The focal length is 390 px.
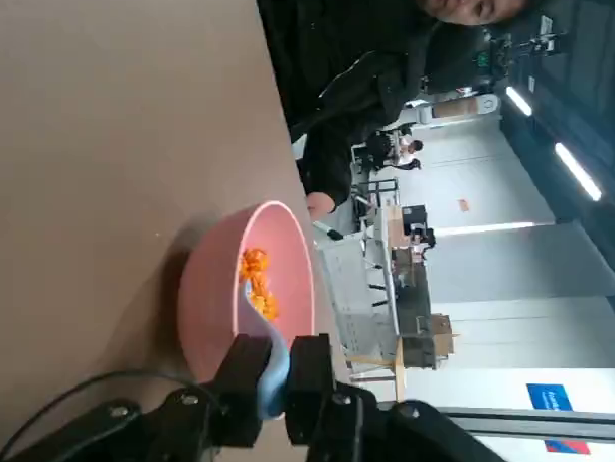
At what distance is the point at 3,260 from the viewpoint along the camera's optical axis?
0.454ft

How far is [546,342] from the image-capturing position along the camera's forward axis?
4.58 meters

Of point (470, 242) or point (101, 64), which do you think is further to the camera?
point (470, 242)

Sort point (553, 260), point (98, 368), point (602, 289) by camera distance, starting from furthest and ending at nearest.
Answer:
point (553, 260) > point (602, 289) > point (98, 368)

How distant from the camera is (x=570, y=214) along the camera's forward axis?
6.07 meters

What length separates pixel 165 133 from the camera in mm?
243

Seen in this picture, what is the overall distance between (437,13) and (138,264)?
2.794 ft

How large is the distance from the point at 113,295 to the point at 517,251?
258.69 inches

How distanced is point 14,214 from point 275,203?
0.452 ft

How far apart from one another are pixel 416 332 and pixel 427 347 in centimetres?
39.4

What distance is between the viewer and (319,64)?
2.606ft

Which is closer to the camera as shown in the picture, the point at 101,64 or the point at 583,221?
the point at 101,64

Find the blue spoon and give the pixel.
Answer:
(270, 377)

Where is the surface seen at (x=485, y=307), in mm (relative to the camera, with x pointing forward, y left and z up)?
(5181, -2376, -1022)

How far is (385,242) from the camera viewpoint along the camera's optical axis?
2.31 meters

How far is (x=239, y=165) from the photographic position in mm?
346

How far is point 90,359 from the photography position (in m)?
0.17

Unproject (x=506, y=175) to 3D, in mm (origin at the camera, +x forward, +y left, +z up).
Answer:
(7102, -3647, 1014)
